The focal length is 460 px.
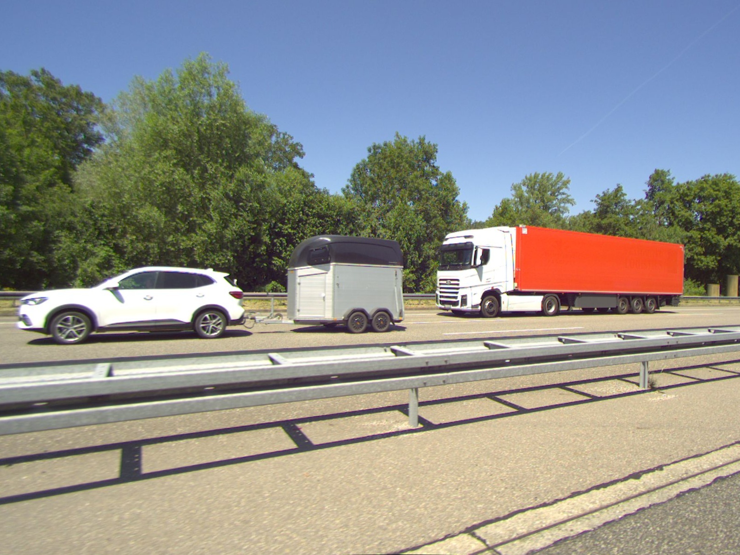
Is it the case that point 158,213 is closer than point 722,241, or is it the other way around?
point 158,213

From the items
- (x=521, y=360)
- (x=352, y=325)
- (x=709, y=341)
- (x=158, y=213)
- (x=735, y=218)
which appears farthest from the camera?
(x=735, y=218)

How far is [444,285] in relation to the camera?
46.9 ft

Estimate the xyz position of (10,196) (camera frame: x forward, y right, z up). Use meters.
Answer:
(20.21, -15.00, 3.24)

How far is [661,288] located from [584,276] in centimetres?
714

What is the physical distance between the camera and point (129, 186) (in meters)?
22.4

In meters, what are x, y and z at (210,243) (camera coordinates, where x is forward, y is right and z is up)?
(22.50, -7.63, 1.58)

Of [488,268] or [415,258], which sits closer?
[415,258]

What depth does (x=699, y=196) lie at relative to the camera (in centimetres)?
4844

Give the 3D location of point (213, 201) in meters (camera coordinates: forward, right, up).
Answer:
(21.98, -7.30, 3.42)

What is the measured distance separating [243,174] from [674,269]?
25.2 meters

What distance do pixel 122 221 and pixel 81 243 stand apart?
197 centimetres

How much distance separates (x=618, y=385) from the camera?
20.8ft

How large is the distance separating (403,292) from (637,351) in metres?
8.25

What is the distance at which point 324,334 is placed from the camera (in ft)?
37.2

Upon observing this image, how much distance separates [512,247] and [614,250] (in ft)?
24.4

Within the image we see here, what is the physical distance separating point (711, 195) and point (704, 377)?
172 ft

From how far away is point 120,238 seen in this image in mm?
22216

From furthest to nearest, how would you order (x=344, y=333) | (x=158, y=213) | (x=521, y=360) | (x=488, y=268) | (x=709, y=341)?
1. (x=158, y=213)
2. (x=488, y=268)
3. (x=344, y=333)
4. (x=709, y=341)
5. (x=521, y=360)

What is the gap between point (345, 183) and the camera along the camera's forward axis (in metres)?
30.8

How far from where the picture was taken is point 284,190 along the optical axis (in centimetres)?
2557

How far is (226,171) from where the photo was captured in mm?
23081

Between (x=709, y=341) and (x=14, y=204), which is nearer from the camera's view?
(x=709, y=341)
